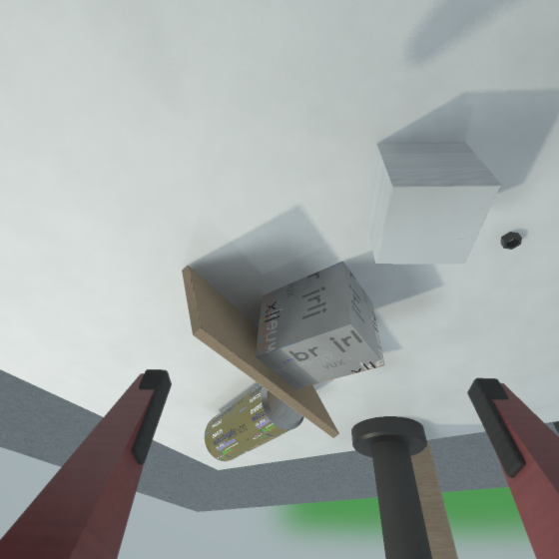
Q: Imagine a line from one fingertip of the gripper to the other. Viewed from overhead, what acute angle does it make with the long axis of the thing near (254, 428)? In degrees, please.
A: 55°
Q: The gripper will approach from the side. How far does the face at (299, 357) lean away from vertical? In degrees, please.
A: 90°
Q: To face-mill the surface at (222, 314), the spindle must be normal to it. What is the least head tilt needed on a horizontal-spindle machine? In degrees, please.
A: 27°
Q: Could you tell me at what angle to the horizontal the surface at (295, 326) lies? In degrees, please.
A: 90°
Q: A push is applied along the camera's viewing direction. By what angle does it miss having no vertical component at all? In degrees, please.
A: 45°
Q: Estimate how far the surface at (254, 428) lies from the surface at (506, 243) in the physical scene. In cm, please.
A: 26.1 cm
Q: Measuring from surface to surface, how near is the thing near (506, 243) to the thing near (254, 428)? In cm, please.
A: 22.1 cm
